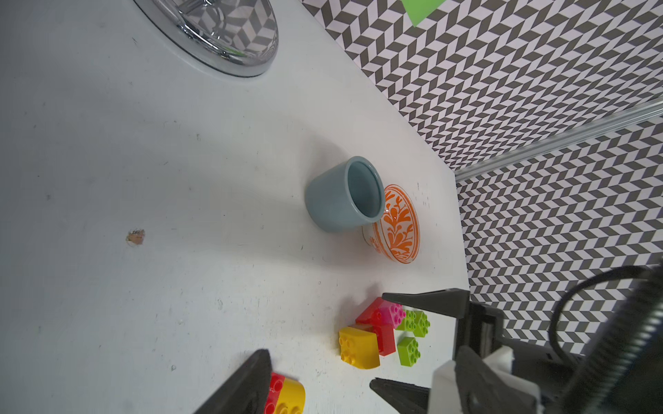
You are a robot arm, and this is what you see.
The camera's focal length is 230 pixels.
Side offset from my fingertips to the yellow brick at pixel 360,352, in centimeters?
=> 0.9 centimeters right.
How far must the end effector move forward until its tips are level with the yellow brick at pixel 360,352, in centimeters?
=> 11.0 centimeters.
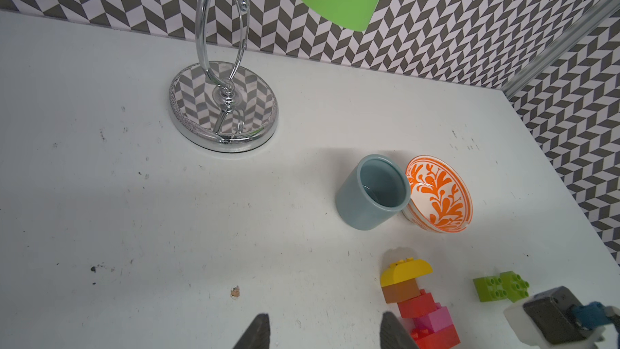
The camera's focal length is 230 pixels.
Side offset from my fingertips to the orange-patterned bowl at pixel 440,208, in centimeters?
=> 20.2 centimeters right.
How far must the end effector move forward until its tips are level with the blue-grey cup, in centimeters?
=> 16.6 centimeters.
